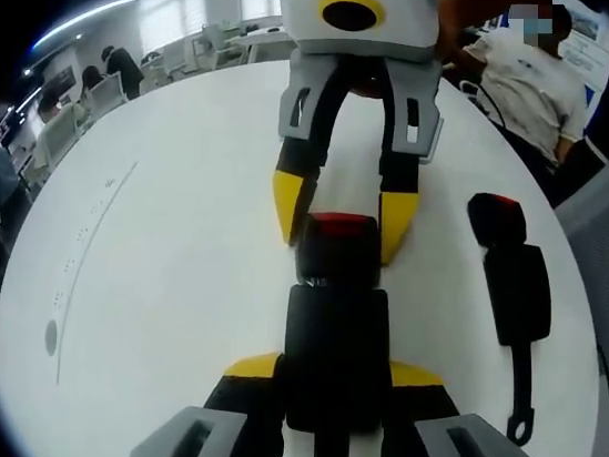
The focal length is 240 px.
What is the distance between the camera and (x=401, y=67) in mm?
105

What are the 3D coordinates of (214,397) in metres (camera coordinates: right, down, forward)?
(-0.035, 0.061, 0.066)

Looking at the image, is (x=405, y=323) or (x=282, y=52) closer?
(x=405, y=323)

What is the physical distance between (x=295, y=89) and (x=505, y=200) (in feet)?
0.61

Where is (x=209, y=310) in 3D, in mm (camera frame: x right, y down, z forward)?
(-61, 50, 134)

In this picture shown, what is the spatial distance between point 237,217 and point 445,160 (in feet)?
0.73

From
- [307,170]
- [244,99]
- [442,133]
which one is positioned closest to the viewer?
[307,170]

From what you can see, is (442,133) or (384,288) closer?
(384,288)

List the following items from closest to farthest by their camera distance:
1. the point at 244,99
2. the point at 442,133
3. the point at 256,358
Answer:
the point at 256,358
the point at 442,133
the point at 244,99

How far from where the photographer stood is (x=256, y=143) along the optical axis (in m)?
0.24

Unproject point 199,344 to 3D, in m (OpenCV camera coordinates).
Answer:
(-0.066, 0.068, 0.120)

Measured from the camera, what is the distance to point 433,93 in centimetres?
10.4

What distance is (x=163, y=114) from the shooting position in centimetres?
35.6

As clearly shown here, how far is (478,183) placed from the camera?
201 mm

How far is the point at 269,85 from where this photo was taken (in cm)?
38.0

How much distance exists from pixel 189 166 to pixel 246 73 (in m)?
0.39

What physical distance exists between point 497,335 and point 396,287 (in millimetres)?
85

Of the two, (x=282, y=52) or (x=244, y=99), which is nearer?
(x=244, y=99)

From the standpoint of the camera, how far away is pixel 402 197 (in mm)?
124

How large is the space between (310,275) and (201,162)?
0.18m

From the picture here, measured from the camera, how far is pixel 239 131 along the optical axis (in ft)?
0.88

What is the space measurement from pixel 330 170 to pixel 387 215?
0.312 ft

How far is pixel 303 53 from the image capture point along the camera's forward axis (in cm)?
12.4
